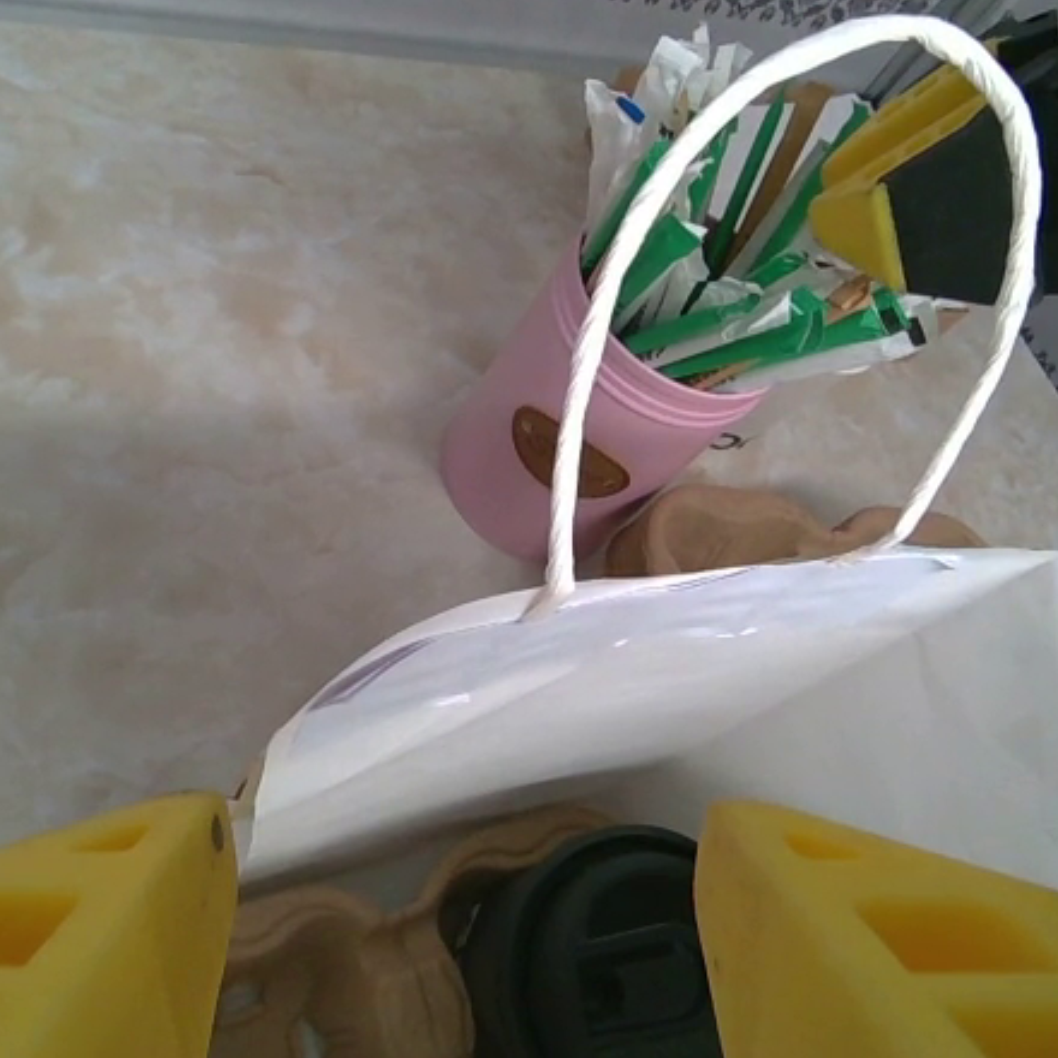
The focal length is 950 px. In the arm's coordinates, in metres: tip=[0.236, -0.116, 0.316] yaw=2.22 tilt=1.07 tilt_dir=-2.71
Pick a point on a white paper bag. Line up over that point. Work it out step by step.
White paper bag: at (741, 660)
Going straight down, the gripper lands at: (149, 1021)
Gap right in the picture: about 0.116 m
Gap up in the picture: about 0.077 m
Picture right, in the arm's axes = (cos(yaw), sin(yaw)) = (cos(2.22), sin(2.22)) = (-0.605, 0.797)
Picture up, in the arm's axes = (-sin(yaw), cos(yaw)) = (-0.797, -0.605)
Move = gap right * picture right + gap up * picture up = 0.116 * (-0.605, 0.797) + 0.077 * (-0.797, -0.605) = (-0.132, 0.046) m
Target = tip + move = (0.236, -0.116) + (-0.132, 0.046) = (0.104, -0.070) m
Length of the move = sqrt((-0.132)^2 + 0.046^2) = 0.140 m
Already lined up (within 0.02 m)? 0.140 >= 0.02, so no
